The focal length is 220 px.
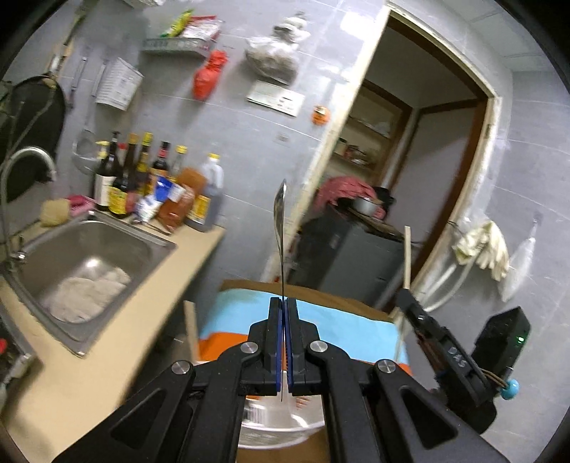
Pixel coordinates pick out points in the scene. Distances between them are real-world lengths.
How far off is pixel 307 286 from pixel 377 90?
6.147ft

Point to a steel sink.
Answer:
(81, 263)

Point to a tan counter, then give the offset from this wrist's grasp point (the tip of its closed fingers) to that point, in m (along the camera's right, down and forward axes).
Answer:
[117,342], offset (-0.265, 0.116, 0.126)

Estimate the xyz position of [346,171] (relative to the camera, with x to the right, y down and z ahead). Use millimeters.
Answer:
(625, -748, 1979)

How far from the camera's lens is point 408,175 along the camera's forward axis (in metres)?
1.543

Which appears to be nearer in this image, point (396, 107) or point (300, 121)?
point (300, 121)

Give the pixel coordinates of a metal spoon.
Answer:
[279, 227]

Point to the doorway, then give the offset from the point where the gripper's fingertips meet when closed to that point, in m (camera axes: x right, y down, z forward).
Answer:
(428, 149), offset (1.149, -0.811, 1.184)

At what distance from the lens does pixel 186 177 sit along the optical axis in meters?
0.631

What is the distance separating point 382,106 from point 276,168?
1.800 metres

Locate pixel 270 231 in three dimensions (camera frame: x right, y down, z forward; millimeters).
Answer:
(-41, -63, 803)

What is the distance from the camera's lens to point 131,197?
1.813ft

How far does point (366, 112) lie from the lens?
67.67 inches

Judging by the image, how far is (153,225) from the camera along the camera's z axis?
1.993ft

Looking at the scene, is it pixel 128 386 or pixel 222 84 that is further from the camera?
pixel 222 84

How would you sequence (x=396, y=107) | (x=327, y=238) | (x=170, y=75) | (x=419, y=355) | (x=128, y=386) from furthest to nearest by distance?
(x=396, y=107), (x=327, y=238), (x=419, y=355), (x=170, y=75), (x=128, y=386)

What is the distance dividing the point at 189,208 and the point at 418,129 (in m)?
1.974

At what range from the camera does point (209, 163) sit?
63.3cm

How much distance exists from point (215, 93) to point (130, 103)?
32.7 cm

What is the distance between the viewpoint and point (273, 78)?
54.4 centimetres

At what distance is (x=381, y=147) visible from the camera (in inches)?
73.17
